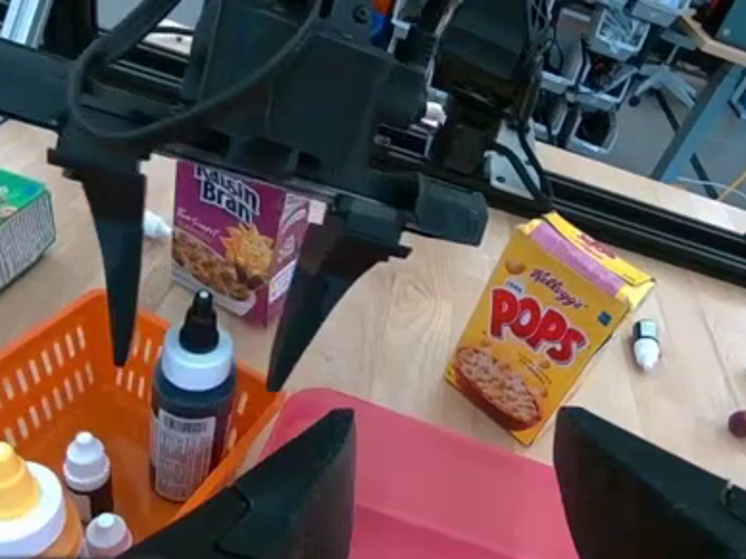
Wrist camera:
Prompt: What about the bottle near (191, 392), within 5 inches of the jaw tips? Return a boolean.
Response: False

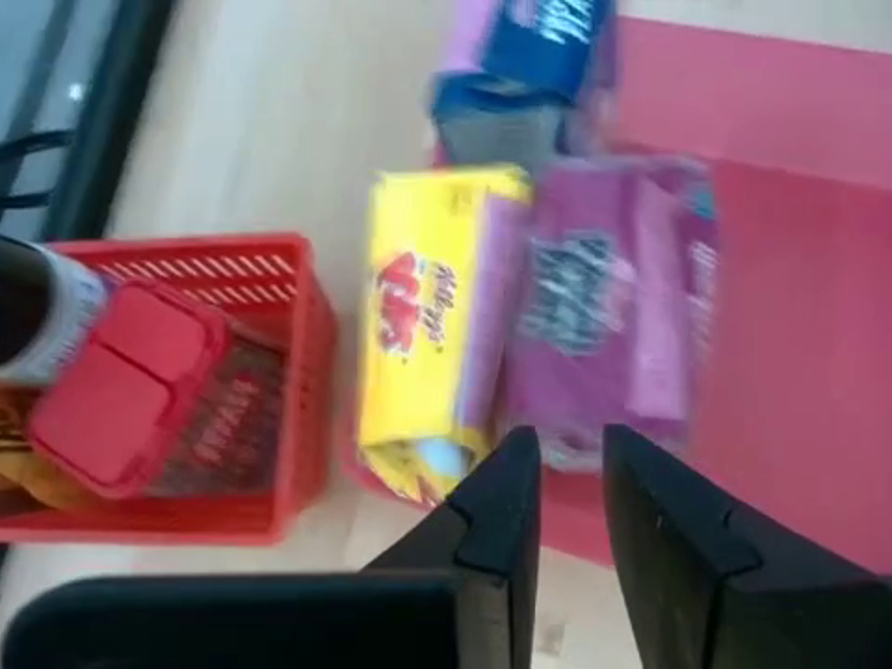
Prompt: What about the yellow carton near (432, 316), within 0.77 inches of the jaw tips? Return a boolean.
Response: False

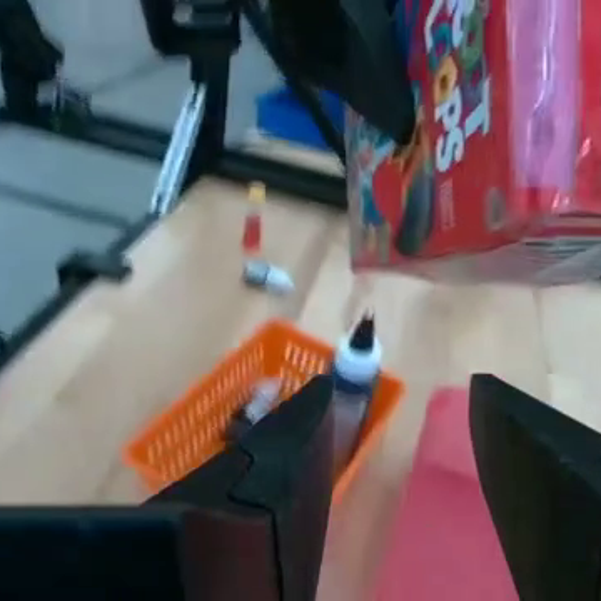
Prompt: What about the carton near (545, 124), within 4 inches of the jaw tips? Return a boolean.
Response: True

